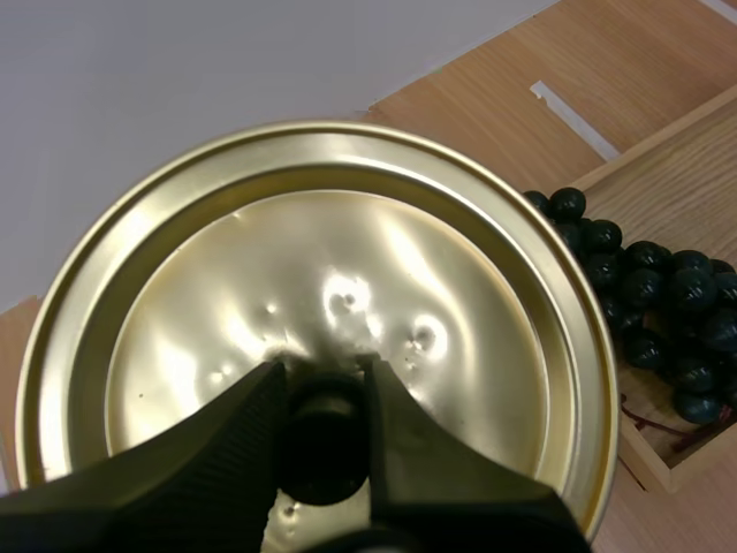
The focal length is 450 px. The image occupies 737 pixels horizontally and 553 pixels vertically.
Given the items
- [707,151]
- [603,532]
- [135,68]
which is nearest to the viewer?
[603,532]

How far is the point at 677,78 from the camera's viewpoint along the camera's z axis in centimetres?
33.0

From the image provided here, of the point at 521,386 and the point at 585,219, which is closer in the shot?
the point at 521,386

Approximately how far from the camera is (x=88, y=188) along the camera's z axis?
0.992ft

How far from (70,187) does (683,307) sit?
1.228 ft

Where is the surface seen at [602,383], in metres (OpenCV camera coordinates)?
(0.073, 0.035, 0.143)

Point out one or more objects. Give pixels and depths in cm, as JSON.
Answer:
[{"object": "grapes", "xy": [656, 312], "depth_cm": 22.7}]

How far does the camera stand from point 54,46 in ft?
1.236

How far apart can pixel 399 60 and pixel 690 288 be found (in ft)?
0.811

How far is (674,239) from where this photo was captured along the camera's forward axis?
276 millimetres

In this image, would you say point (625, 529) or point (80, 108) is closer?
point (625, 529)

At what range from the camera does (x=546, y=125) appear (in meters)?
0.327

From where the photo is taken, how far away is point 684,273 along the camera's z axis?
0.212 metres

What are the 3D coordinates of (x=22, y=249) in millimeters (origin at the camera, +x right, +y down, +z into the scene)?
(-234, -17, 293)

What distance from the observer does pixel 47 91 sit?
0.350 metres

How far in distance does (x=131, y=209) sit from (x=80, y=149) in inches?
9.06

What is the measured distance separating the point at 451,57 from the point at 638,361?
0.864 feet

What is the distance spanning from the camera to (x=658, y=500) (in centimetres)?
23.3
